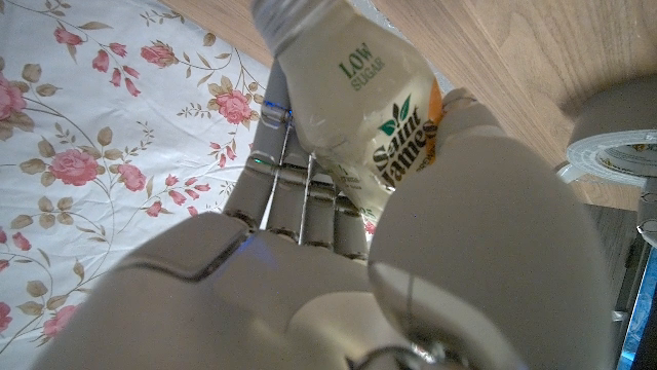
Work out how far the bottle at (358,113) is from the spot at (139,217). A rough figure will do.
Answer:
Somewhere around 17 inches.
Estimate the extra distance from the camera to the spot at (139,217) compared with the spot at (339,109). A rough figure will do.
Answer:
Around 12 inches deeper.
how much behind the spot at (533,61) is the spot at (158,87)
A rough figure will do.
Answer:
by 6 inches
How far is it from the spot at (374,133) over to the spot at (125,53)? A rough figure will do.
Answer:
They're about 17 inches apart.
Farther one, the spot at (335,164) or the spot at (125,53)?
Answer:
That would be the spot at (125,53).
